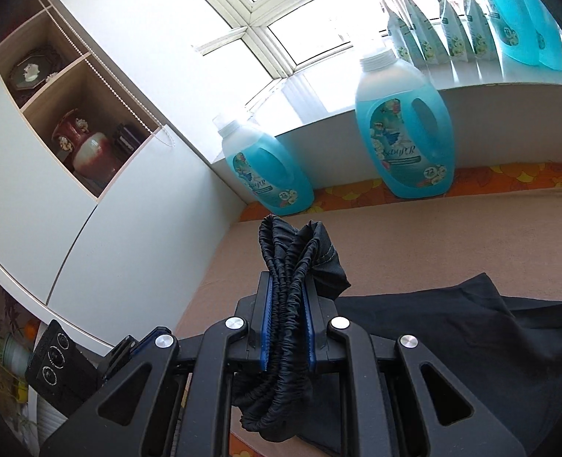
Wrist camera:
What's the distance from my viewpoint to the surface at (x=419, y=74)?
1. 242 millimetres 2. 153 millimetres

1.

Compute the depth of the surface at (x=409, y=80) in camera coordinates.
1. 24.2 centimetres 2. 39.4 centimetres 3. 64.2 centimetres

1.

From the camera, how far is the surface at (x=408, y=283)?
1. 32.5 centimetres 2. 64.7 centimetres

1.

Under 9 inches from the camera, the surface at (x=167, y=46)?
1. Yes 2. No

2.

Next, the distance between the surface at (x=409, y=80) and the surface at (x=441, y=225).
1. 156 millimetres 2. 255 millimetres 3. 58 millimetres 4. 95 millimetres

2.

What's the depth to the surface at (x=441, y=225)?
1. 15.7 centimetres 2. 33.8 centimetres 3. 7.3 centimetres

2.

